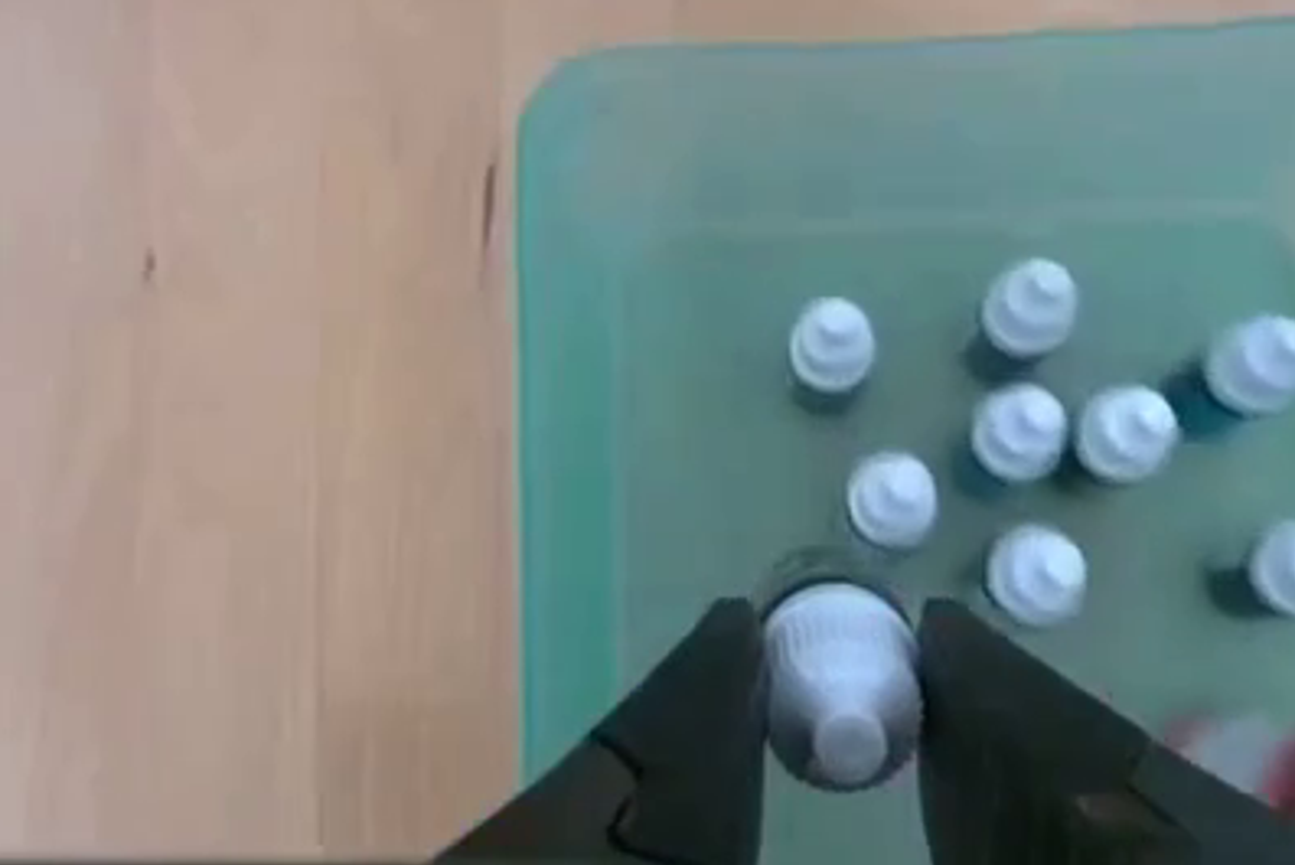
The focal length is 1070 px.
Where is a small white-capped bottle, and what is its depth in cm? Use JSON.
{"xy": [1032, 559], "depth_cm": 20.9}
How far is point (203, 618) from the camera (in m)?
0.26
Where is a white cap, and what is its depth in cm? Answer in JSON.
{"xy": [836, 638], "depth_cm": 10.1}
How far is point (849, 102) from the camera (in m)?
0.27
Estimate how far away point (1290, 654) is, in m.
0.24
